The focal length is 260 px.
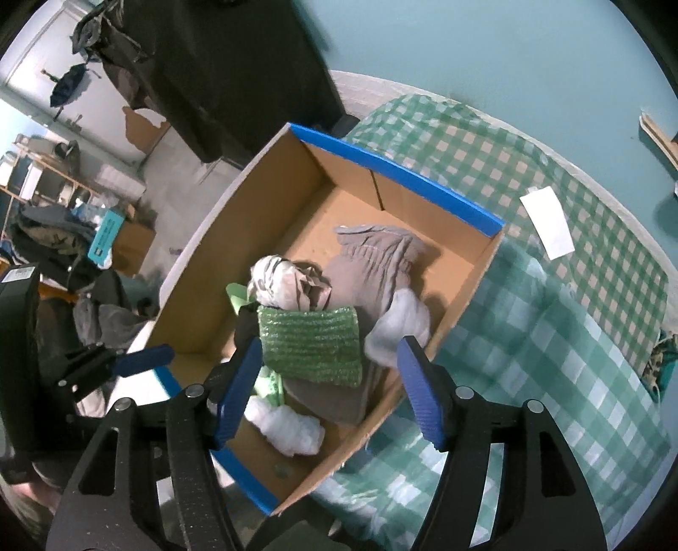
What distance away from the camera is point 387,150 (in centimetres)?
68.4

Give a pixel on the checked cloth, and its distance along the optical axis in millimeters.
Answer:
(529, 339), 215 millimeters

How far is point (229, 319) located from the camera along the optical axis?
33.4 cm

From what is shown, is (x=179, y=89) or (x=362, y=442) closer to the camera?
(x=362, y=442)

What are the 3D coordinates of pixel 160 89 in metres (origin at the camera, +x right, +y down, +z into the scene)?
(-0.462, -0.507, 0.469)

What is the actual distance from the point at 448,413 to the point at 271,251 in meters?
0.299

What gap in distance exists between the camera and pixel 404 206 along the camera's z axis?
0.822 ft

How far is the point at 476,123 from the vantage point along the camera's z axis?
0.585 meters

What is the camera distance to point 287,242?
13.09 inches

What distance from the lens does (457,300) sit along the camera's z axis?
0.681 ft

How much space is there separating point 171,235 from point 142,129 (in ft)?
4.647

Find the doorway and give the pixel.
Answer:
(33, 98)

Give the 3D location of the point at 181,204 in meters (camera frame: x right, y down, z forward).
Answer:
(-1.000, -0.472, 1.528)

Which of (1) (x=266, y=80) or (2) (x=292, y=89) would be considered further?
(2) (x=292, y=89)

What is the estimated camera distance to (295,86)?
2.450ft

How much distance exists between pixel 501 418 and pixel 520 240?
2.078 feet

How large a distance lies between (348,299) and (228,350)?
0.195m

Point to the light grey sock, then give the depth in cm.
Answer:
(401, 328), 20.0 cm

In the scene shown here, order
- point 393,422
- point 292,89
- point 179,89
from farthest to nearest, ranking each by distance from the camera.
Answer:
1. point 292,89
2. point 179,89
3. point 393,422

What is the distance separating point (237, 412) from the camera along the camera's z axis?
8.0cm
